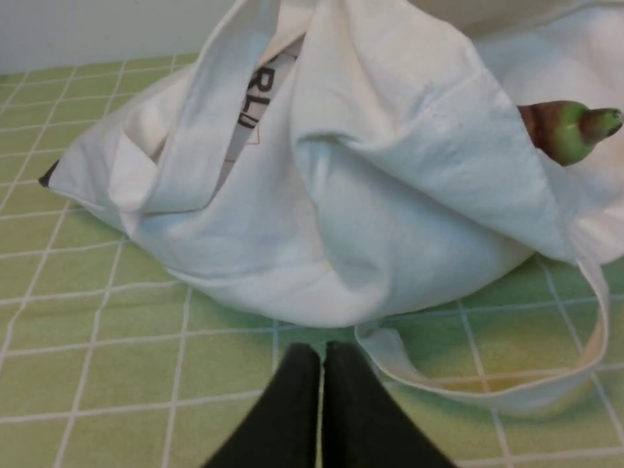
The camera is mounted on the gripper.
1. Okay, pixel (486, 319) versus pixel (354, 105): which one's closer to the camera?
Pixel (354, 105)
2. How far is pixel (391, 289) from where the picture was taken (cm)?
Approx. 23.2 cm
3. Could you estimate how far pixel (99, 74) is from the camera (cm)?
Approx. 53.8 cm
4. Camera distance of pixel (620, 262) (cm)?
Approx. 31.5 cm
